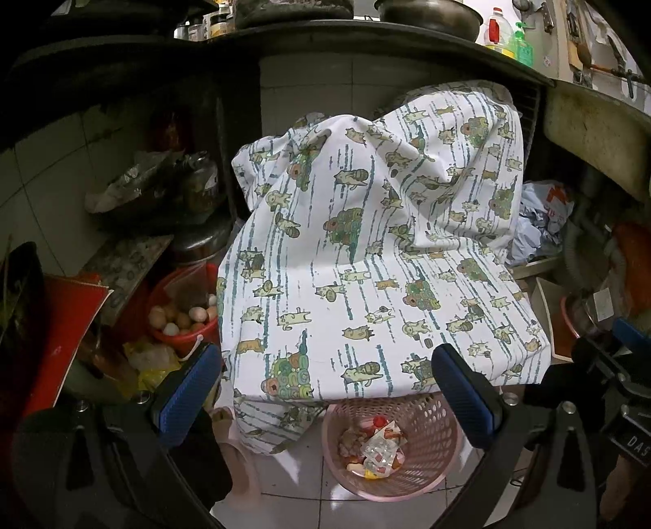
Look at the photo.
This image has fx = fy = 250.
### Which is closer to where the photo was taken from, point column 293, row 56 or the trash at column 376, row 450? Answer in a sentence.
Between point column 293, row 56 and the trash at column 376, row 450, the one closer to the camera is the trash at column 376, row 450.

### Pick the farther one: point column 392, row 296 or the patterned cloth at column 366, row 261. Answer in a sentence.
Of point column 392, row 296 and the patterned cloth at column 366, row 261, the more distant from the viewpoint is the patterned cloth at column 366, row 261.

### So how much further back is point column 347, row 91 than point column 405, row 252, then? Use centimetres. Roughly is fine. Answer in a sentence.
Compared with point column 405, row 252, point column 347, row 91 is farther from the lens by 13 cm.

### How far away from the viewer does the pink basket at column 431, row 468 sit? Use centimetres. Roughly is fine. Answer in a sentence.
The camera's distance to the pink basket at column 431, row 468 comes out to 32 cm.

